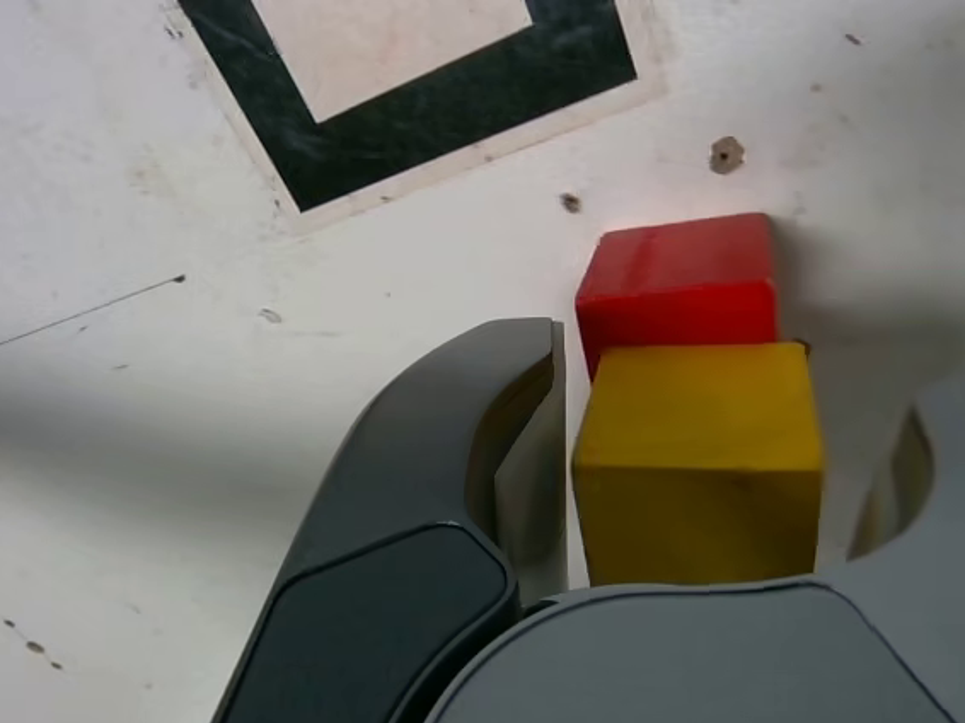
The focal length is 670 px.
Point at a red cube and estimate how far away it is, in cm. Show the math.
Position in the image: (691, 282)
Edge pixels: (577, 310), (773, 270)
Size in the image = √((773 − 577)² + (310 − 270)²) = 200 px
Physical size ≈ 3.9 cm
Distance from the camera = focal length × physical size / size in the image = 670 × 3.9 / 200 = 13.1 cm
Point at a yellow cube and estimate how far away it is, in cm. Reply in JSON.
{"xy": [672, 515], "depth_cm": 11.1}
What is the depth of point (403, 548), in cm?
7.3
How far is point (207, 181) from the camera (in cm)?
18.4
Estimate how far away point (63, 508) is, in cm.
29.2
